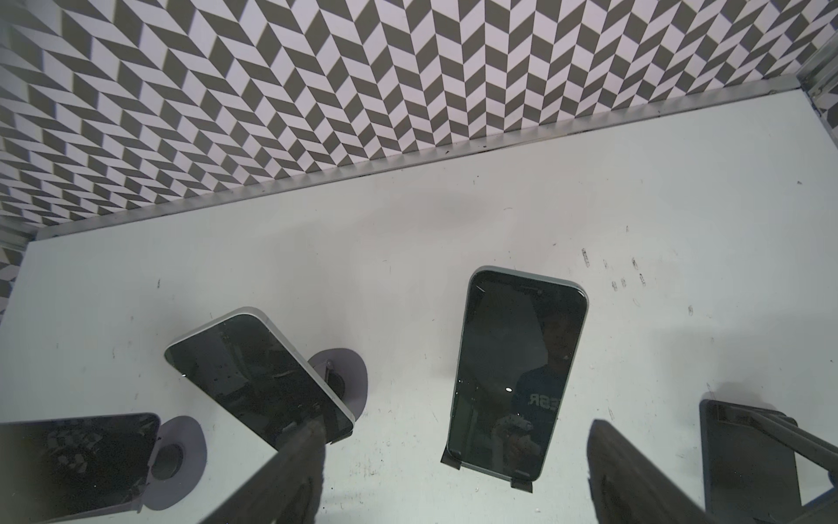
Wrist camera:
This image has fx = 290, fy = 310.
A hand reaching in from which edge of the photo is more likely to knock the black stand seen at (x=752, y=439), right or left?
right
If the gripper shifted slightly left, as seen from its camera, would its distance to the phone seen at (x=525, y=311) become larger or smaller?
larger
